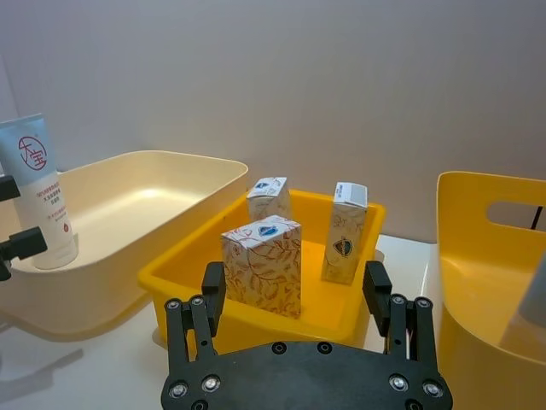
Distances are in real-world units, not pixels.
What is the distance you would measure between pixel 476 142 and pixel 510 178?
0.06 meters

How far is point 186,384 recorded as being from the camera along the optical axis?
111 millimetres

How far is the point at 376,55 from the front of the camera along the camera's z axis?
41.6 cm

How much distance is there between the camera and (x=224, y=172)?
56.0 cm

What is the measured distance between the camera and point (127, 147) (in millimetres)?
649

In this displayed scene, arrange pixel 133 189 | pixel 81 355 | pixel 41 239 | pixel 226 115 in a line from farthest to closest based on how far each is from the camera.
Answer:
pixel 133 189 → pixel 226 115 → pixel 81 355 → pixel 41 239

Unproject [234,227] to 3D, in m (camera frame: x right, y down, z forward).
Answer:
(-0.049, 0.027, 0.410)

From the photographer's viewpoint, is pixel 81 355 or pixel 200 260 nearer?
pixel 81 355

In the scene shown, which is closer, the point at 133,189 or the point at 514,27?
the point at 514,27

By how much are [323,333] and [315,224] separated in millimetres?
244

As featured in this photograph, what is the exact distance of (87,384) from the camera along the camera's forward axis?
0.27 meters

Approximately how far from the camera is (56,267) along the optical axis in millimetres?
407

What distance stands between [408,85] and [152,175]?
452mm

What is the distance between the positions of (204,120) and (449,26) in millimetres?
367

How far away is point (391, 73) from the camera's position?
0.42 metres

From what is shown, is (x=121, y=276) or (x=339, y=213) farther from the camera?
(x=339, y=213)

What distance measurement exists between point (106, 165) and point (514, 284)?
0.61 meters

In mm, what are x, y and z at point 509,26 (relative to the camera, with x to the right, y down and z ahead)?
(252, -191, 356)

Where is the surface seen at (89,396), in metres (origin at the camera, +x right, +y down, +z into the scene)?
(-0.143, 0.148, 0.256)

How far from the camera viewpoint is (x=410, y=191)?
0.46 m

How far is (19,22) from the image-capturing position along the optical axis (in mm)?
642

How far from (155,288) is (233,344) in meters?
0.07

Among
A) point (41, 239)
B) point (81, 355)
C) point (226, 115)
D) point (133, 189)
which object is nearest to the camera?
point (41, 239)
